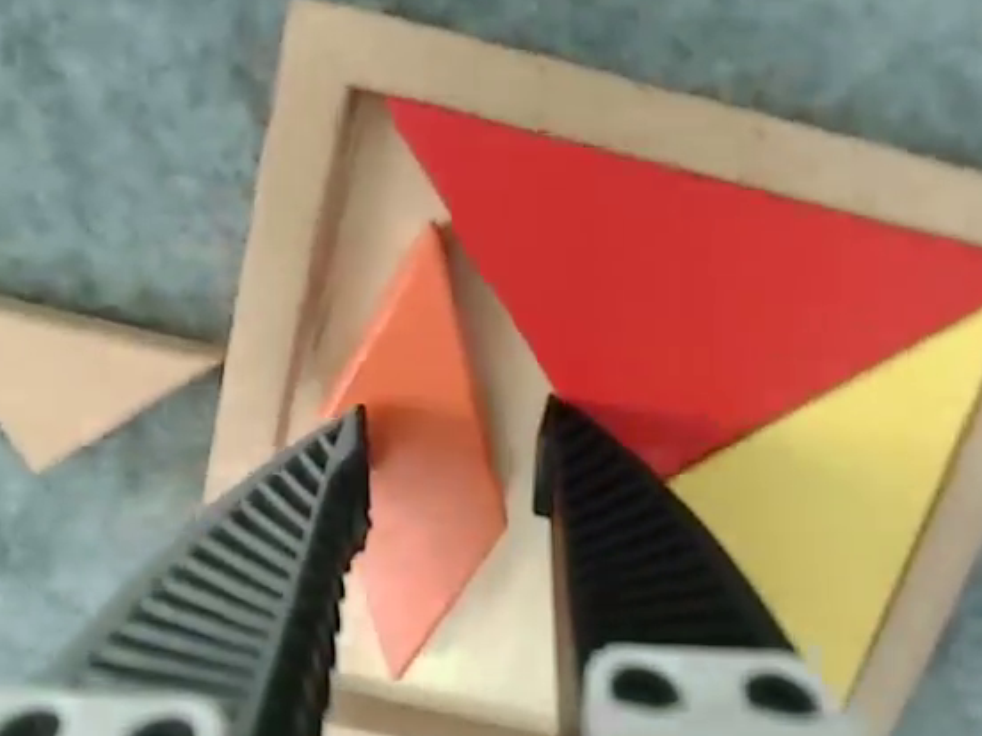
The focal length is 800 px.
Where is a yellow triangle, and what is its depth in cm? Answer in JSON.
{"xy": [828, 512], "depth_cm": 13.2}
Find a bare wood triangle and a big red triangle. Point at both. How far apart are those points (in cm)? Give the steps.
Bare wood triangle: pixel (54, 370), depth ~ 12.5 cm
Big red triangle: pixel (666, 287), depth ~ 12.2 cm
Offset in the image plane ~ 9.5 cm
Depth offset = 12.5 - 12.2 = 0.3 cm
Straight-line distance = sqrt(offset in the image plane**2 + depth offset**2) = sqrt(9.5**2 + 0.3**2) = 9.5 cm
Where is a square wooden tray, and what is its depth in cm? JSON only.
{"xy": [260, 333], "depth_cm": 12.7}
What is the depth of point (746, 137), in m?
0.12
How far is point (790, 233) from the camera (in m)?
0.12
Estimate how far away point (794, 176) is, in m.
0.12
